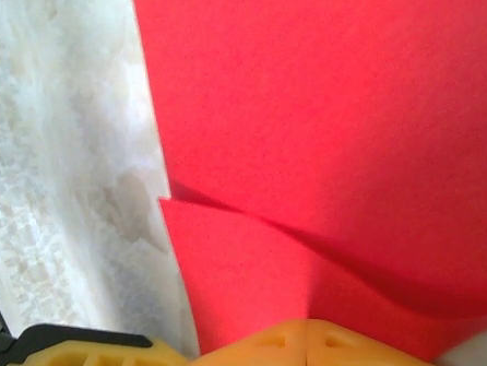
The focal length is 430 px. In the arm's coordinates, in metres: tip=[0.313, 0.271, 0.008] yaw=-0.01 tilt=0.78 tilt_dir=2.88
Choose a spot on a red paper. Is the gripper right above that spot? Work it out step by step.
Red paper: at (356, 67)
Spot straight below the gripper: (311, 339)
Offset right in the picture ≈ 0.012 m
Offset up in the picture ≈ 0.058 m
Picture right, in the arm's axes = (cos(yaw), sin(yaw)) = (cos(-0.01), sin(-0.01)) = (1.000, -0.010)
Picture up, in the arm's axes = (-sin(yaw), cos(yaw)) = (0.010, 1.000)
Move = offset right × picture right + offset up × picture up = 0.012 × (1.000, -0.010) + 0.058 × (0.010, 1.000) = (0.013, 0.058) m
Target = tip + move = (0.313, 0.271) + (0.013, 0.058) = (0.326, 0.329) m
Distance to move = √(0.013² + 0.058²) = 0.059 m
Lined up (within 0.02 m)? 0.059 ≥ 0.02, so no
